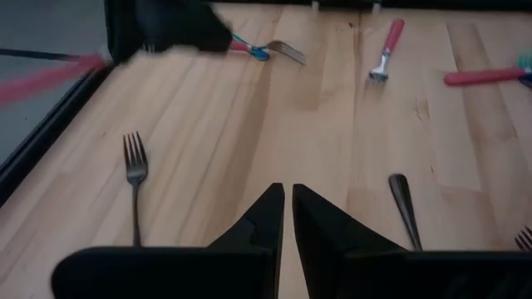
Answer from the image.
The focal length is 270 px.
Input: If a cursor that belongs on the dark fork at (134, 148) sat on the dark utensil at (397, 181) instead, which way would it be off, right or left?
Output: right
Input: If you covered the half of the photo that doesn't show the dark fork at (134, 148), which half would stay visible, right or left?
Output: left
